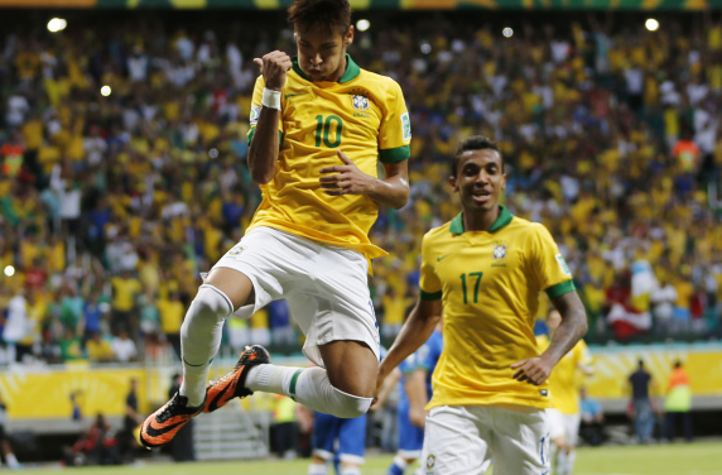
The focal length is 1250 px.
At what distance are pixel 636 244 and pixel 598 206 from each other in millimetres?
2350

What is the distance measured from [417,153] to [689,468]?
11.7 m

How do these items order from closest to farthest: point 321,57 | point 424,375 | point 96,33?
point 321,57 < point 424,375 < point 96,33

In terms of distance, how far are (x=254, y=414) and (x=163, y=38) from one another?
34.1ft

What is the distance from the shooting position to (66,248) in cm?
2464

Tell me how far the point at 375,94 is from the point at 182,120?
2150 cm

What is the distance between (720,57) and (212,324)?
29792 millimetres

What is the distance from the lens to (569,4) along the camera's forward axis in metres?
31.8

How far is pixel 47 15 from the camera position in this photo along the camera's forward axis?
30.4 meters

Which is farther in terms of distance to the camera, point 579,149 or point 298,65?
point 579,149

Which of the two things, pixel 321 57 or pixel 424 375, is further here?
pixel 424 375

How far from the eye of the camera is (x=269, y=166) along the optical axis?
6.60m

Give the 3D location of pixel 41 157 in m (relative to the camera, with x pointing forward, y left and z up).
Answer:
(26.22, 6.72, 1.68)

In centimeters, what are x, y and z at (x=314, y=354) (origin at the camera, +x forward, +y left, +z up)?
(717, 26, -67)

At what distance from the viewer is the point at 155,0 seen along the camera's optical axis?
29.2 meters

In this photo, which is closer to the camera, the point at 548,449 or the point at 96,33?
the point at 548,449

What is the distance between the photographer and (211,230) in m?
25.3

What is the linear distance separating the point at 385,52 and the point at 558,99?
15.0 feet

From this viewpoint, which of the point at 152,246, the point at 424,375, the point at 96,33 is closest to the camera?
the point at 424,375

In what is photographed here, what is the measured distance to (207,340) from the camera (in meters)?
6.62

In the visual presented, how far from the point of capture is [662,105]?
108 feet

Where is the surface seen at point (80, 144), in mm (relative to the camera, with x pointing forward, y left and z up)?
(26651, 5994, 1980)

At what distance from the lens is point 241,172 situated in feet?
88.4
